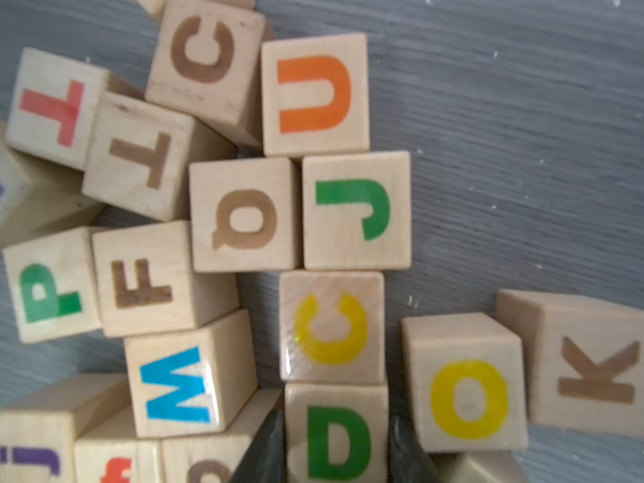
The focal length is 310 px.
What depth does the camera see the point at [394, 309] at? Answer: about 106 mm
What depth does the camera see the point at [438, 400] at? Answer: about 75 mm
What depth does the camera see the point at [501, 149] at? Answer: about 98 mm
